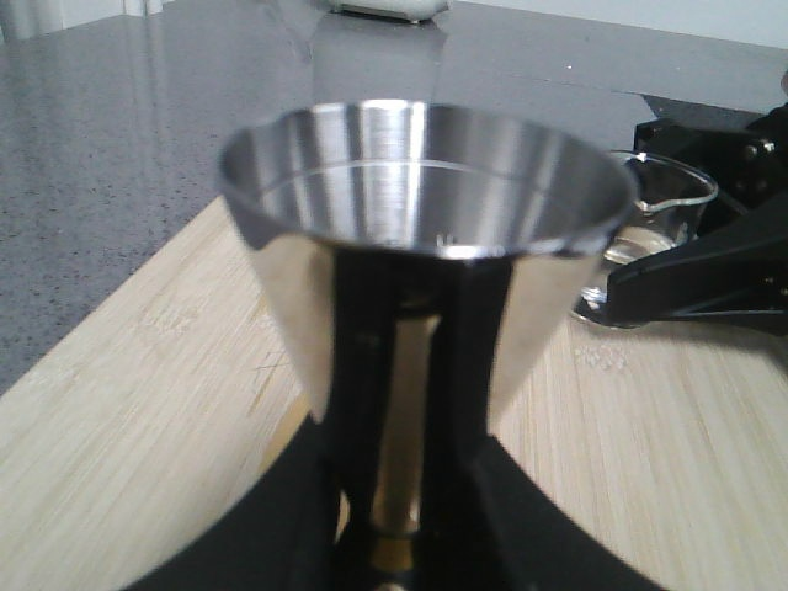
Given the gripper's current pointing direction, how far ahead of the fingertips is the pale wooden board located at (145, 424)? approximately 5.6 centimeters
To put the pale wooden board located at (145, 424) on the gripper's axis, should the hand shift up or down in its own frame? down
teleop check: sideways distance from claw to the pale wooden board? 7.2 centimeters left
